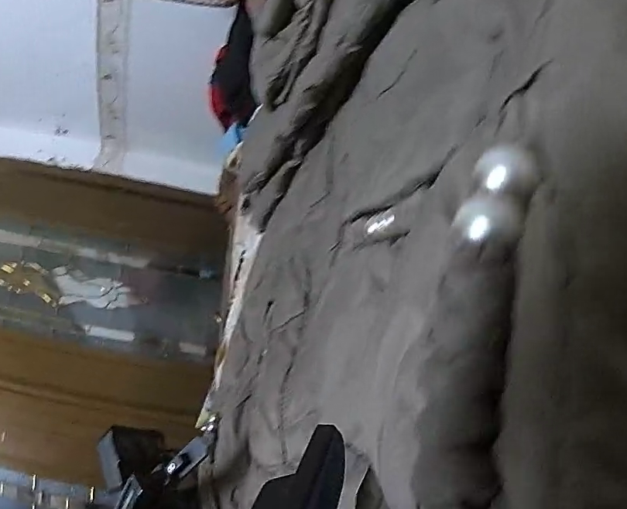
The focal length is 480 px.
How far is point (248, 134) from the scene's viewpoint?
0.535 meters

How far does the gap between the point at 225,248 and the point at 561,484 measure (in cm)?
162.0

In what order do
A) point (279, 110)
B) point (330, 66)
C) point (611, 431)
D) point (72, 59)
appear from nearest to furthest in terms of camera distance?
point (611, 431), point (330, 66), point (279, 110), point (72, 59)

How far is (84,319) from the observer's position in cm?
139.2

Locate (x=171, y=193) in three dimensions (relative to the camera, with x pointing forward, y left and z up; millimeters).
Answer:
(1625, 507, 221)

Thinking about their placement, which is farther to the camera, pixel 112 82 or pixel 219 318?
pixel 219 318

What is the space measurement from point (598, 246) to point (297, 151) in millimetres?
417

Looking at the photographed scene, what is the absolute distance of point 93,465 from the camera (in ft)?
4.073

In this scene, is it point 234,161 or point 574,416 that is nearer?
point 574,416

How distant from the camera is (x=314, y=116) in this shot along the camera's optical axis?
422 mm

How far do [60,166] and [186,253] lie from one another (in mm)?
588

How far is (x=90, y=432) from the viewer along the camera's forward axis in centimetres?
127.5

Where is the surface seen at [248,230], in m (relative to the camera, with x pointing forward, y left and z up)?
(1.022, 0.140, 0.052)

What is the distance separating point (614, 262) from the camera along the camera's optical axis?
0.228 ft

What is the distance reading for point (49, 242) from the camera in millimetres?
1438

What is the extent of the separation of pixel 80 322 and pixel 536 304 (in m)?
1.541

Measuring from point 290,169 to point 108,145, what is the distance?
4.444ft

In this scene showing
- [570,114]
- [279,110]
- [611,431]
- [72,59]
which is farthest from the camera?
[72,59]

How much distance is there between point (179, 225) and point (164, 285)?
21.4 cm

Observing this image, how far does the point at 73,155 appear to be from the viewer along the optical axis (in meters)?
1.552

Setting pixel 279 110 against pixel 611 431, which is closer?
pixel 611 431

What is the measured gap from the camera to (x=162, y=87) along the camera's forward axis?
4.348 feet

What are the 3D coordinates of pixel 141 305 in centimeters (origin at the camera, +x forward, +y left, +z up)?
(148.2, 56.9, -14.8)
